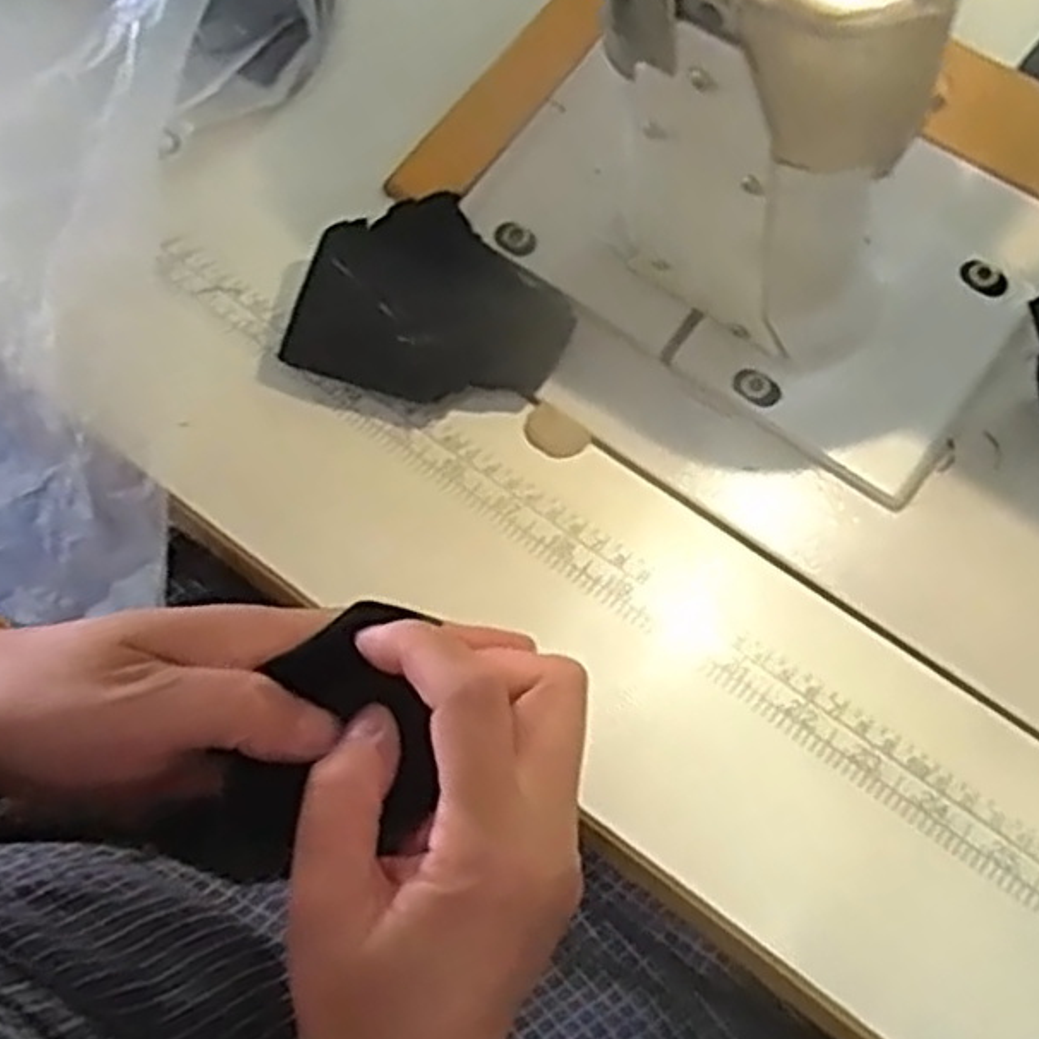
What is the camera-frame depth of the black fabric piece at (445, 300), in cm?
42.7
